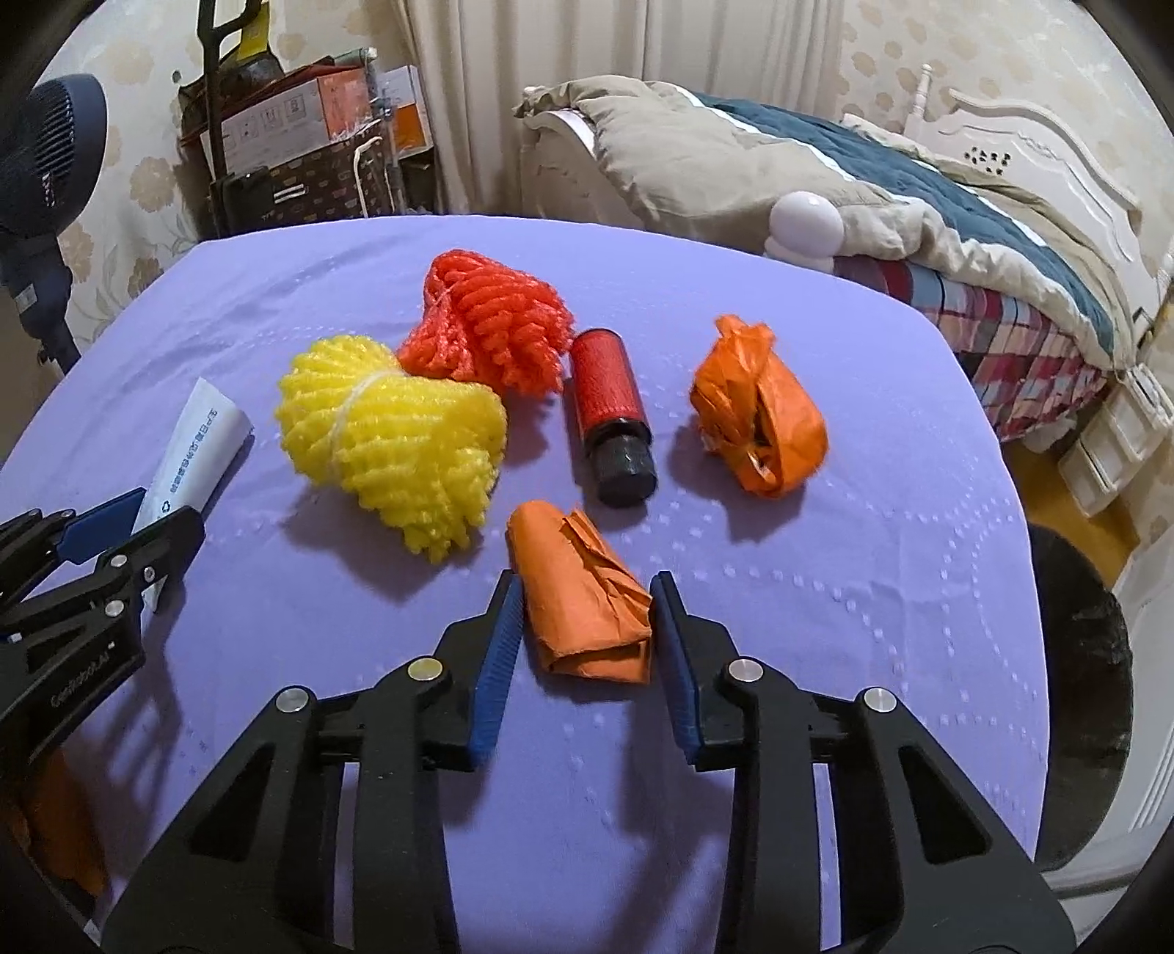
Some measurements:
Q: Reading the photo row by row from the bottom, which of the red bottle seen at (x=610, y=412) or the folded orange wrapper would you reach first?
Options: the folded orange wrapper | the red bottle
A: the folded orange wrapper
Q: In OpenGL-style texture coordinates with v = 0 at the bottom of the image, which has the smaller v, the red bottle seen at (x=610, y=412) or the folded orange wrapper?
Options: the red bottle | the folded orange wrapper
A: the folded orange wrapper
